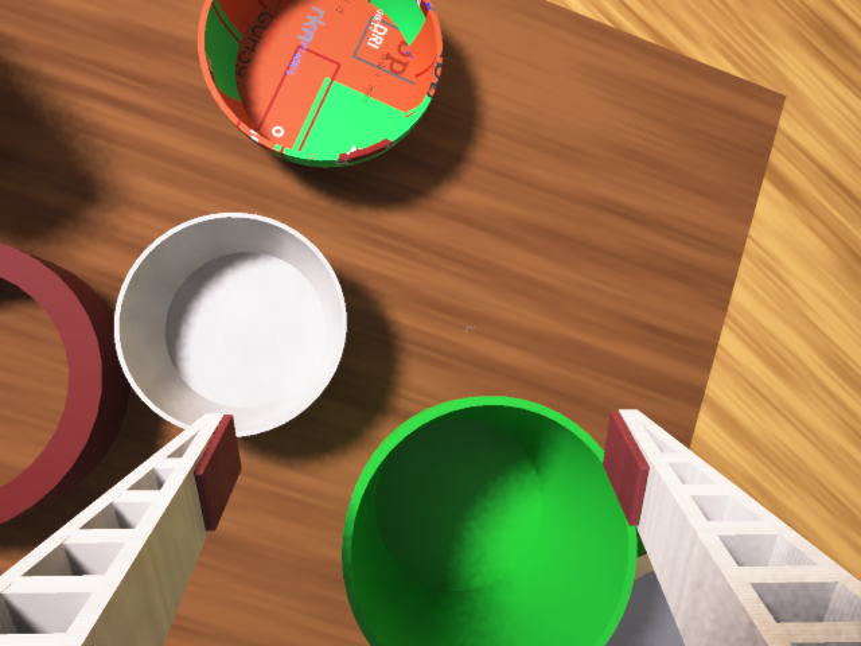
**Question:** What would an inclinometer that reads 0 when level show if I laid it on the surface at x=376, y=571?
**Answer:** 81 degrees

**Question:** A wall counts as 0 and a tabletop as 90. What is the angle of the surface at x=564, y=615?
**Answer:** 5 degrees

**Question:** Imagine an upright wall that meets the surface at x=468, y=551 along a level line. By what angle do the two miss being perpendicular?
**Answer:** 0 degrees

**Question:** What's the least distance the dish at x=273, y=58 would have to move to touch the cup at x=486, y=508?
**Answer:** 9.1 centimeters

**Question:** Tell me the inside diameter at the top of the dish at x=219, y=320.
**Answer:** 7.1 centimeters

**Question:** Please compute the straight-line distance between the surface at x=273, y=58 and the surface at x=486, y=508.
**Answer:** 18.9 centimeters

